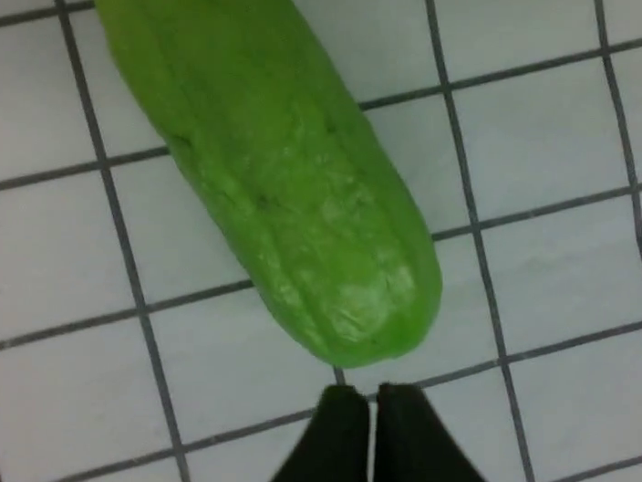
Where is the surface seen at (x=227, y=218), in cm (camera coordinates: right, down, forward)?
(-2.1, -0.5, 19.0)

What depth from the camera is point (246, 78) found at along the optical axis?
182mm

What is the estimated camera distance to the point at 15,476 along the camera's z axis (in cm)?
22.5

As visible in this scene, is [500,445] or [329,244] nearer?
[329,244]

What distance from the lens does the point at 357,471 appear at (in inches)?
3.54

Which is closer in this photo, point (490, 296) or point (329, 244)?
point (329, 244)

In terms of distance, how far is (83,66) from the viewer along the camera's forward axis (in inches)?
8.64

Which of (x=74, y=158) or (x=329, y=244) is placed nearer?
(x=329, y=244)

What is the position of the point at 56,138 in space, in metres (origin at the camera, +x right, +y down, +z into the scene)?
(-0.069, -0.027, 0.220)

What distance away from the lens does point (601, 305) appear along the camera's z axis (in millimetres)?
238

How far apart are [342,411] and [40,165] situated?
0.144 m

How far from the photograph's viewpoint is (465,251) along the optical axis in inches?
9.17

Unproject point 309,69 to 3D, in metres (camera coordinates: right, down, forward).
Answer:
(-0.003, -0.039, 0.188)

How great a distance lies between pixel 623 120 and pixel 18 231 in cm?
17.0

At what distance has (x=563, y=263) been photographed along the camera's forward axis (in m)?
0.236

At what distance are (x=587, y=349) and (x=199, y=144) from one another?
13.0cm

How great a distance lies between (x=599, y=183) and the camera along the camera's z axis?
236 mm

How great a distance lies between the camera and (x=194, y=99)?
0.184m

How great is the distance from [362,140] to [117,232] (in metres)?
0.074

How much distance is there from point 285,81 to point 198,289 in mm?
70

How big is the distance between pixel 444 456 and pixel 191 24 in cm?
12.4
